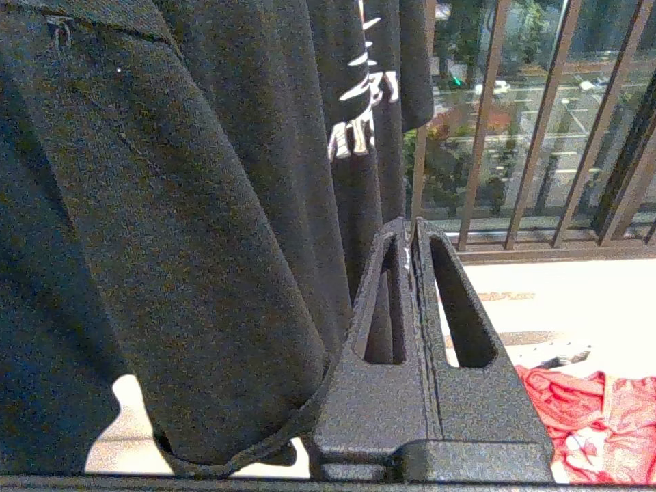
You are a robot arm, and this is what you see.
Tell me the distance between the point at (486, 204) and the point at (499, 313). Use inches.
The distance is about 12.9 inches.
Say the depth of the point at (594, 375). Use inches.
Around 33.0 inches.
Between the point at (499, 313) and the point at (366, 100), what's closest to the camera?
The point at (366, 100) is closest.
